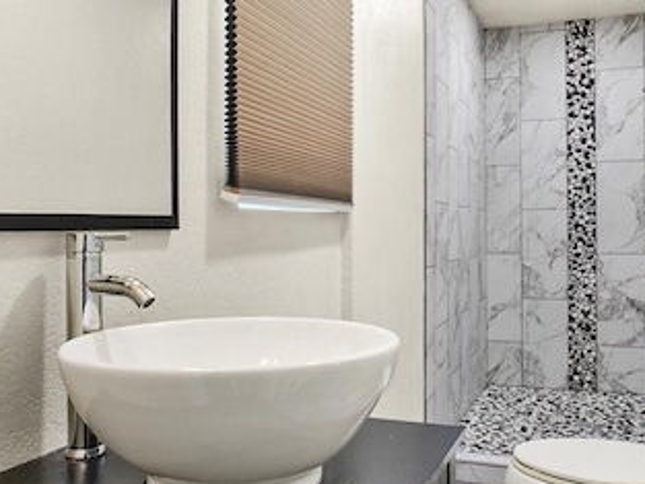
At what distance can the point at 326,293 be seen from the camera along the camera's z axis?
2.03 metres

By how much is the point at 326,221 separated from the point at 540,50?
325 centimetres

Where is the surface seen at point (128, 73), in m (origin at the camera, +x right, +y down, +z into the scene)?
(-0.32, -0.28, 1.21)

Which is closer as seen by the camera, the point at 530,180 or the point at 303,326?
the point at 303,326

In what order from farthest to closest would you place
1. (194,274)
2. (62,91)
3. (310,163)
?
(310,163) > (194,274) > (62,91)

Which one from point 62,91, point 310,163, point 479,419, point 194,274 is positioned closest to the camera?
point 62,91

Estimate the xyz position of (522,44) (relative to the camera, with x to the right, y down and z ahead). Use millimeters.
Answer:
(1325, -1313, 4764)

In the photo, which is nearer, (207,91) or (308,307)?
(207,91)

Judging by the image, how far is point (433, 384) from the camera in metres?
3.20

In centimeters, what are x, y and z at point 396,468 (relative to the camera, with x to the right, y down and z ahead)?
(10, 30, 100)

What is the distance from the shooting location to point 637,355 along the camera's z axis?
4572 millimetres

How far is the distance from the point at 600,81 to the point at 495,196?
99 cm

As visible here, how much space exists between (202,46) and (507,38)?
12.5ft

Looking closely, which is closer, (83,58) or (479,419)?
(83,58)

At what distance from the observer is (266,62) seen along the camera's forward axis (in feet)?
5.35

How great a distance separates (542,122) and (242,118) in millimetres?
3619

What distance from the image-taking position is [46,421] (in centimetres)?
107

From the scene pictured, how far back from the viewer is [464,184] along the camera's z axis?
4075mm

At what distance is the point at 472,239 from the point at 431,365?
1.38 meters

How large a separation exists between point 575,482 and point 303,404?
5.12ft

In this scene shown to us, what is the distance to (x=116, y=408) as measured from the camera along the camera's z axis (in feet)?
2.57

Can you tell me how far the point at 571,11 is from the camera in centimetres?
445

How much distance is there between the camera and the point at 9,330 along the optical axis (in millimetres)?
996
